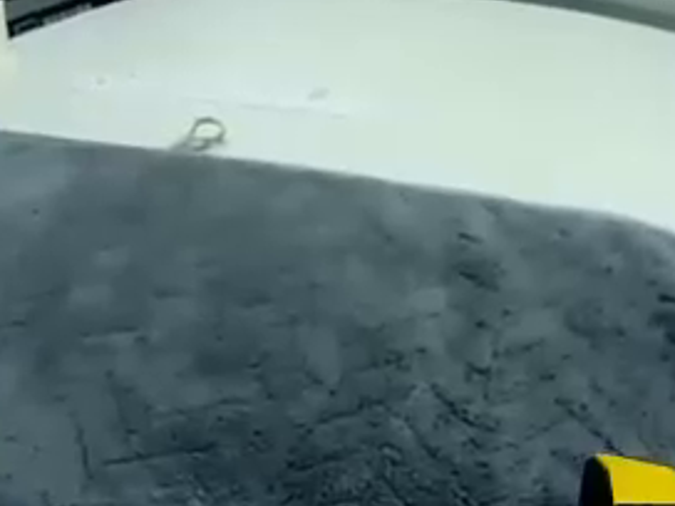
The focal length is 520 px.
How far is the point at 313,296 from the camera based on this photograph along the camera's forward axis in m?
0.200

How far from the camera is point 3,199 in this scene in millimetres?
267

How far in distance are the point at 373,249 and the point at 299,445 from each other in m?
0.101

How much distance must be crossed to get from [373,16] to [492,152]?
44.7cm

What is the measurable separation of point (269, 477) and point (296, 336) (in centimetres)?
5.7

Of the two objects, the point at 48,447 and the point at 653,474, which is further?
the point at 48,447

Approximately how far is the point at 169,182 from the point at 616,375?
0.237 metres

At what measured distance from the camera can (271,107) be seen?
0.376 m

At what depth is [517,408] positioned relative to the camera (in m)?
0.155

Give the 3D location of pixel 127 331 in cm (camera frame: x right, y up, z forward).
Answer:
(-7.7, -3.0, 18.4)

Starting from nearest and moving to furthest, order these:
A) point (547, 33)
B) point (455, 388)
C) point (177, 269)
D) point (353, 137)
1. point (455, 388)
2. point (177, 269)
3. point (353, 137)
4. point (547, 33)

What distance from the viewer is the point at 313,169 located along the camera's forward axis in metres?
0.286

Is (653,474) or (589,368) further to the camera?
(589,368)

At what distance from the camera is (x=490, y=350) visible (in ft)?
0.576

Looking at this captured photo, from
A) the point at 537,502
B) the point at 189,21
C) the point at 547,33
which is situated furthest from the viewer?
the point at 189,21

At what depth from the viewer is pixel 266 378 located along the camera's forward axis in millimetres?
168

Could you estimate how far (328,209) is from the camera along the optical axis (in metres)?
0.252

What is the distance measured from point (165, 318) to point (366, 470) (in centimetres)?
9.6

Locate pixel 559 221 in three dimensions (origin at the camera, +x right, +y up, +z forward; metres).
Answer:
(0.108, 0.014, 0.239)

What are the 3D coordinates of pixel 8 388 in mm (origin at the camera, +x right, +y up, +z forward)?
(-115, -51, 157)

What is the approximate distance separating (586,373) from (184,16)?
0.778 metres

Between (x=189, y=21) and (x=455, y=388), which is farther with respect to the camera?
(x=189, y=21)

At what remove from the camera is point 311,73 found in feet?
1.464
